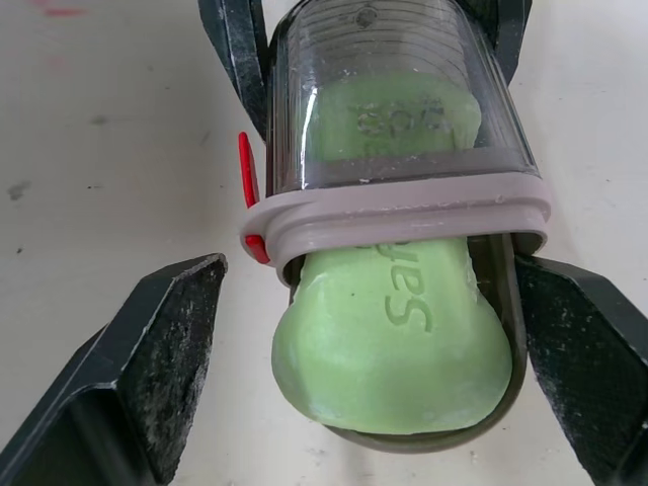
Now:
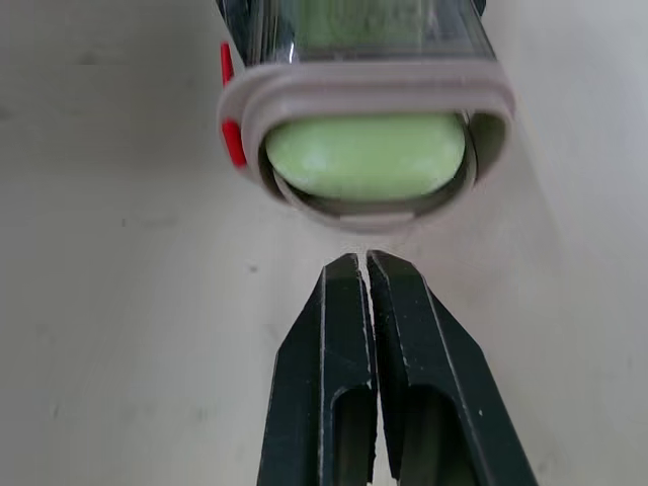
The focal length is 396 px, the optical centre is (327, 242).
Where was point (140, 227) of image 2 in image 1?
hidden
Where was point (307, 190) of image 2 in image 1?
moved
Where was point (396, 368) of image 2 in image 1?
on the gripper
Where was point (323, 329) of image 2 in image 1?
on the gripper
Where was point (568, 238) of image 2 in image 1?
hidden
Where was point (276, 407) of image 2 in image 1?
on the gripper
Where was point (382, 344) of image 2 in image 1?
on the gripper
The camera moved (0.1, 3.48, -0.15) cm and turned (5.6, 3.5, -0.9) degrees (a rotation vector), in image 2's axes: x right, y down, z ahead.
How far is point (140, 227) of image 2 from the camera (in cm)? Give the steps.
Match in image 1: hidden, so can't triangulate
Depth: about 13.2 cm
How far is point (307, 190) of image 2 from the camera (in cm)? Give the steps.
Match in image 1: it moved, so can't triangulate
Depth: about 8.2 cm
